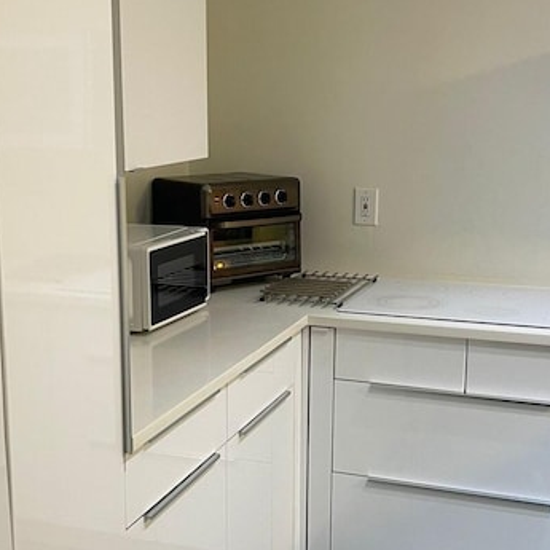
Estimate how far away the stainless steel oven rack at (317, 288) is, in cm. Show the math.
Opposite edges: (259, 298), (376, 279)
Real span ≈ 34.8 cm
Apparent span = √((376 - 259)² + (298 - 279)²) = 119 px
Focal length ≈ 1020 px
Distance from the camera = focal length × real span / apparent span = 1020 × 34.8 / 119 = 298.3 cm
